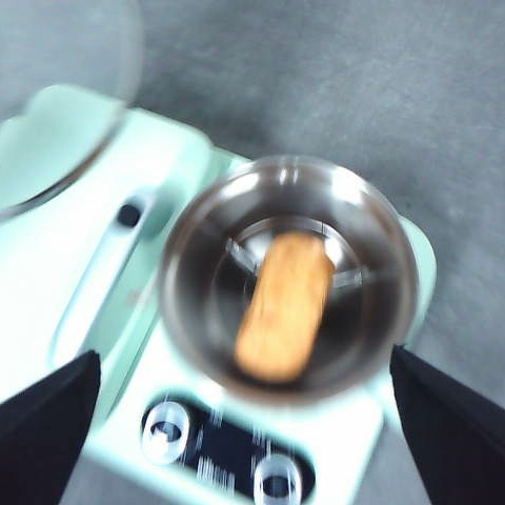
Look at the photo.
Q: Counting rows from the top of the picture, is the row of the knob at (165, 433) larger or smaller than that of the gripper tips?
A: The row number is larger for the knob at (165, 433).
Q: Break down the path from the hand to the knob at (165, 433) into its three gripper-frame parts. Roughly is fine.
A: That's 0.06 m to the left, 0.17 m down and 0.16 m forward.
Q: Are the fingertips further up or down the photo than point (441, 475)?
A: The fingertips are further up in the photo.
